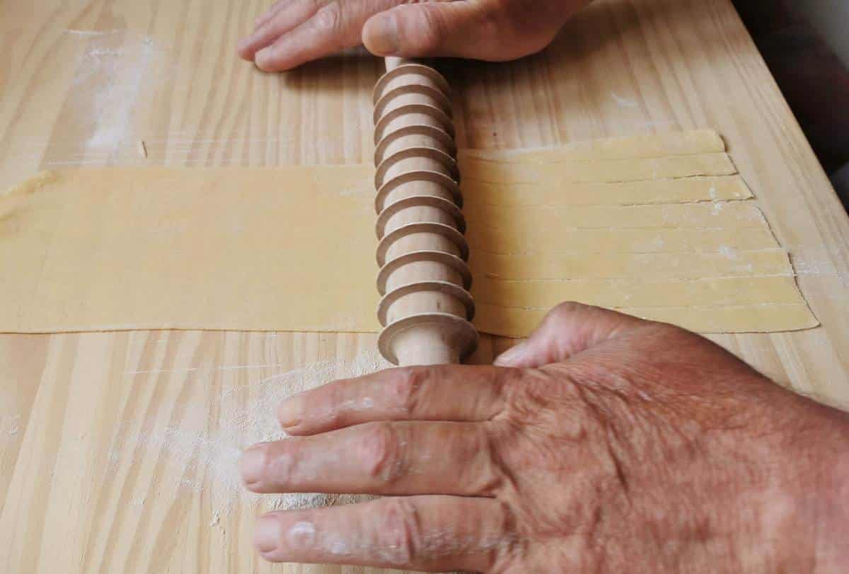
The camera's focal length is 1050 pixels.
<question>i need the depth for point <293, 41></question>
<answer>Around 55.8 centimeters</answer>
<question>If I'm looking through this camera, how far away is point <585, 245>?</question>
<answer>Around 48.5 centimeters</answer>
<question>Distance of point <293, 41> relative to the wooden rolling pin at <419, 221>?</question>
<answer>Around 16.4 centimeters</answer>
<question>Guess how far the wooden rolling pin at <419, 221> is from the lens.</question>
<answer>Around 44.9 centimeters</answer>
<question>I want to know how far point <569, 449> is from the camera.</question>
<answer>Around 36.5 centimeters</answer>
